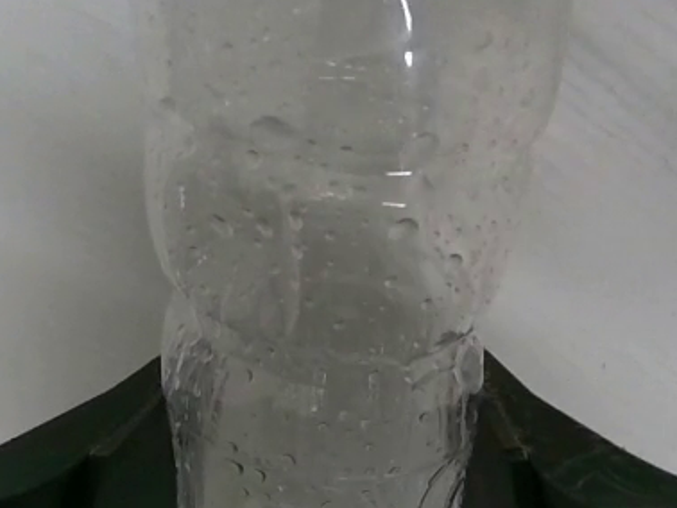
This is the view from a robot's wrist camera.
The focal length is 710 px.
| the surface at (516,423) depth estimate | 10 centimeters |
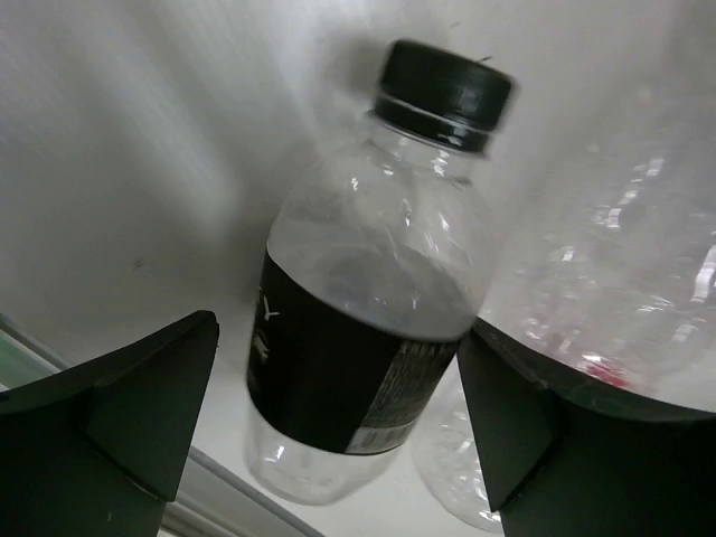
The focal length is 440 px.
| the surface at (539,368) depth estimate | 9 centimeters |
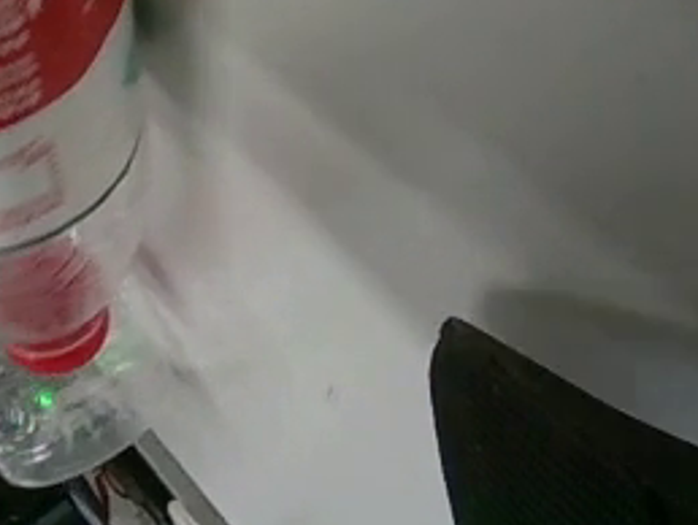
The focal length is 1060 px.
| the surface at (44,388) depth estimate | 30 centimeters |
